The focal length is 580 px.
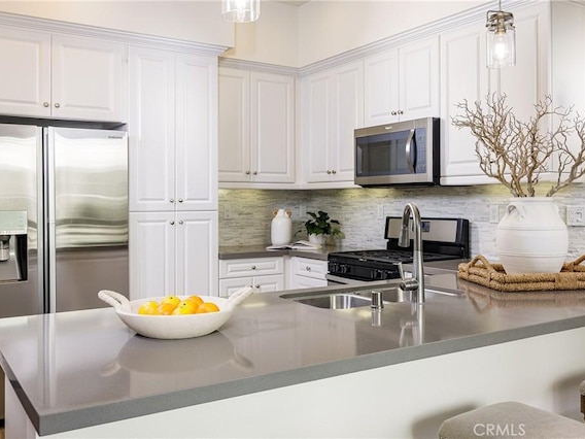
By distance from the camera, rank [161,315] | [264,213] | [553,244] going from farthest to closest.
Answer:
[264,213] > [553,244] > [161,315]

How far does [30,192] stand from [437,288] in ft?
7.61

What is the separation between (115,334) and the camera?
1534mm

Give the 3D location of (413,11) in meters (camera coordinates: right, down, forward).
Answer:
(0.76, -1.31, 3.67)

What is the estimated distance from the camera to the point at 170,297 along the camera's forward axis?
157cm

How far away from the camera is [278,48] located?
4.60 metres

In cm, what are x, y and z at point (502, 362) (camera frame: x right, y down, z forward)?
(64, 44, 178)

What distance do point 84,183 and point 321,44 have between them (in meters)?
2.13

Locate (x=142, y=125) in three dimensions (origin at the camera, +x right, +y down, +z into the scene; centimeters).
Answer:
(-99, -62, 379)

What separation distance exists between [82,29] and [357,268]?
2.27 m

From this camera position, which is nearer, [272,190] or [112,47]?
[112,47]

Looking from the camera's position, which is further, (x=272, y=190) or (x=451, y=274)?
(x=272, y=190)

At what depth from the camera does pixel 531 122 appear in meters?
2.94

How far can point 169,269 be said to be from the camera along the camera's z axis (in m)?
3.90

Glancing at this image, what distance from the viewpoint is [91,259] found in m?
3.47

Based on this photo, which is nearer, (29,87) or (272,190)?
(29,87)

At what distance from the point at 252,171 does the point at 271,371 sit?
336cm

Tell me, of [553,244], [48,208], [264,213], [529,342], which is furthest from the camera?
[264,213]

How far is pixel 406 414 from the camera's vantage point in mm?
1578

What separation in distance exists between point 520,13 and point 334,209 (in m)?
2.26

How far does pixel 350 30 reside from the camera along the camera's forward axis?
4184 millimetres

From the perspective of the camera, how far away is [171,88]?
3908mm

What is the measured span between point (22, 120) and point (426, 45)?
2.58 meters
